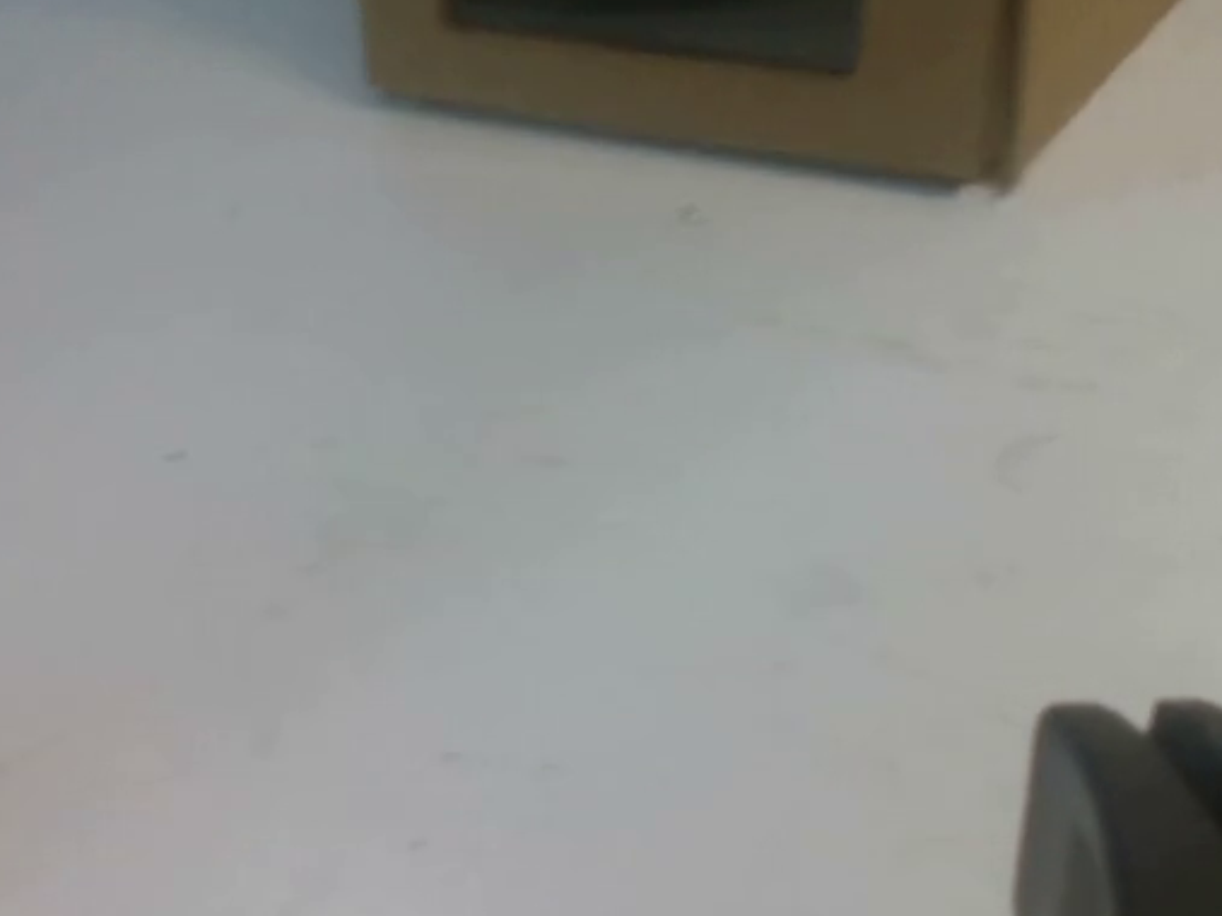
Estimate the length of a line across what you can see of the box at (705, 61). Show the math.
True size ≈ 27.9 cm
Edge pixels: (369, 61), (1119, 61)
Apparent size = 1119 − 369 = 750 px
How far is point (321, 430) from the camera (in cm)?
42.8
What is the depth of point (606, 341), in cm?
44.5
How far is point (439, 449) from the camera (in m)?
0.412
